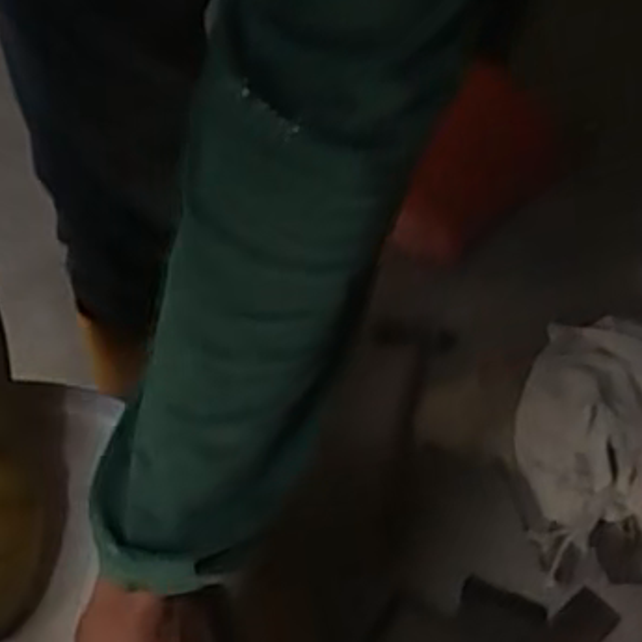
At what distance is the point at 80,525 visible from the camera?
25.58 inches

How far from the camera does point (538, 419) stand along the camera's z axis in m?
0.938

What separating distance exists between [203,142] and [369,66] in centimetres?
9.2

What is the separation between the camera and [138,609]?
1.580 ft

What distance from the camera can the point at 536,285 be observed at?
1174 millimetres

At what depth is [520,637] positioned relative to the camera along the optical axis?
97.2cm

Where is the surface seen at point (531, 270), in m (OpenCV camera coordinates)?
(0.232, -0.055, 1.182)

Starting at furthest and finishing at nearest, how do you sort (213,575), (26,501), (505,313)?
1. (505,313)
2. (26,501)
3. (213,575)

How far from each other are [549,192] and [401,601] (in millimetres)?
494

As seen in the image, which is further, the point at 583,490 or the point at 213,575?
the point at 583,490

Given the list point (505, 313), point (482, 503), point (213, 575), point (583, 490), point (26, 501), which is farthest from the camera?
point (505, 313)

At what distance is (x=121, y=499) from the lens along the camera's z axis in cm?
47.7

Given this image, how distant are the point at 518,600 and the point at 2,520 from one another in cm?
55.9

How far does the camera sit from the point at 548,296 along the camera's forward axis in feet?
3.826

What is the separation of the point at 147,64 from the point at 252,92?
0.649ft

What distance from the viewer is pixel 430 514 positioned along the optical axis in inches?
41.30

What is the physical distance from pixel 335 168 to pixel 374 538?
2.260 ft

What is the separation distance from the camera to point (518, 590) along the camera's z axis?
100.9 centimetres

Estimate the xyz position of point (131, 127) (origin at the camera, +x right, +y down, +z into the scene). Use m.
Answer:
(-0.109, -0.110, 0.623)

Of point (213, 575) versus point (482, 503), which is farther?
point (482, 503)

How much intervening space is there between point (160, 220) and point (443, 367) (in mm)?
532

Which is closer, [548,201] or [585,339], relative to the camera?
[585,339]

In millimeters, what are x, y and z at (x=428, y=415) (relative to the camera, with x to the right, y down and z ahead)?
(113, 99, 1109)
